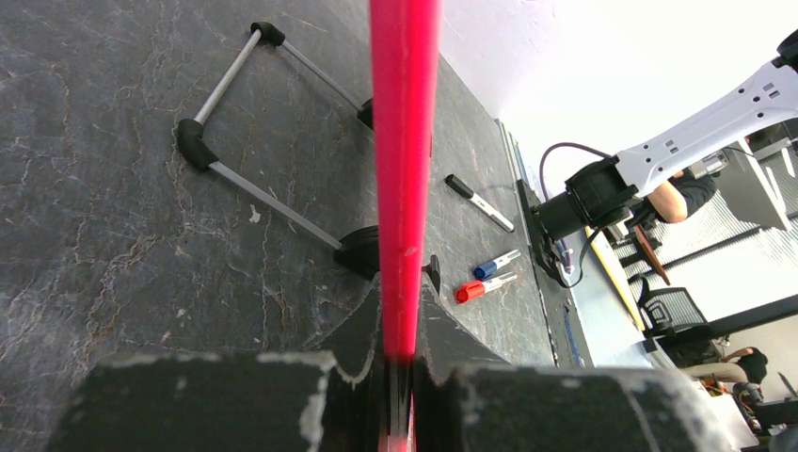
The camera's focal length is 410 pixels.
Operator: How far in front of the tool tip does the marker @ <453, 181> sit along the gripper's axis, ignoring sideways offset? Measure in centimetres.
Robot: roughly 23.6 cm
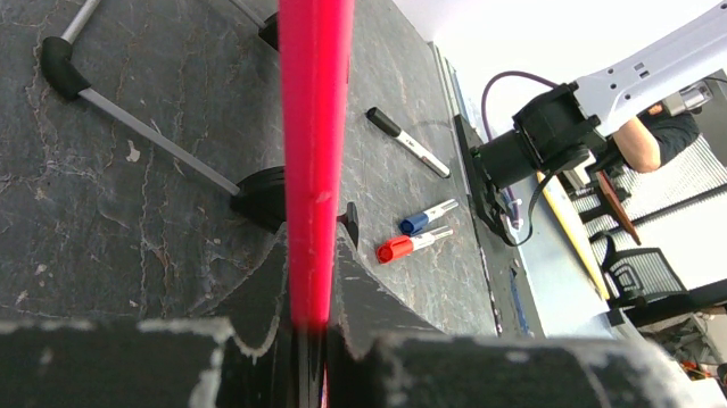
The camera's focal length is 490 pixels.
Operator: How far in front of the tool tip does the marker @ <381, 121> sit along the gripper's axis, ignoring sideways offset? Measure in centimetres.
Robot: roughly 23.5 cm
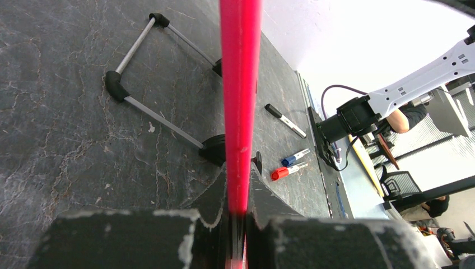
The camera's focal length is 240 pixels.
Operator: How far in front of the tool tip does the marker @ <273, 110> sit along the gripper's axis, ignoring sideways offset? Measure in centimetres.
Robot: roughly 23.7 cm
